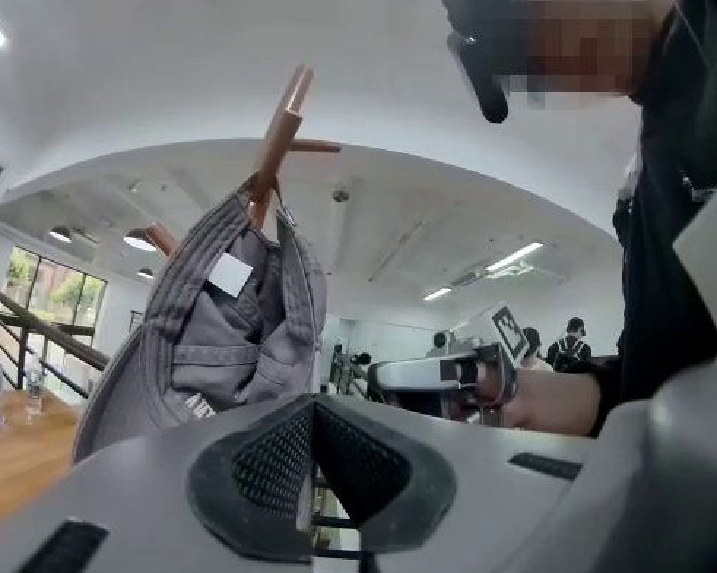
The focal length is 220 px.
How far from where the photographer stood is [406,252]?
478.5 centimetres

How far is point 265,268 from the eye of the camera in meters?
0.19

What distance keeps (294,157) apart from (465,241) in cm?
388.6

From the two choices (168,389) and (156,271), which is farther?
(156,271)

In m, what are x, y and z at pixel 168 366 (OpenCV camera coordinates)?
(-0.142, 0.063, 0.125)

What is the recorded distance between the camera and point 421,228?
373.5 centimetres

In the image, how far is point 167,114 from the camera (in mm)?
868

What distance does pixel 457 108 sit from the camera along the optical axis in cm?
111.6

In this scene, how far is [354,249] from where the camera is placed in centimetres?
507.5

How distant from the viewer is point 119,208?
295.9cm

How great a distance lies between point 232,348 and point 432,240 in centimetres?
443.1

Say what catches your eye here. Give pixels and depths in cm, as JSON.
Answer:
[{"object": "cap", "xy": [218, 353], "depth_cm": 14.7}, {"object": "coat stand", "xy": [278, 148], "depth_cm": 16.9}]

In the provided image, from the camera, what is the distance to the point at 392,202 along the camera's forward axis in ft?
10.83

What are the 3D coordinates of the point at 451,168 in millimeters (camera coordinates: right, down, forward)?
(495, -595, 1051)

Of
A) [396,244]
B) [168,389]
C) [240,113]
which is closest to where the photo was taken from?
[168,389]

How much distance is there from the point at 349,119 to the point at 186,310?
123.4 cm

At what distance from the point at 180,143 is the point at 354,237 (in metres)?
3.82

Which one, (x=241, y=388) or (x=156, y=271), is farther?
(x=156, y=271)
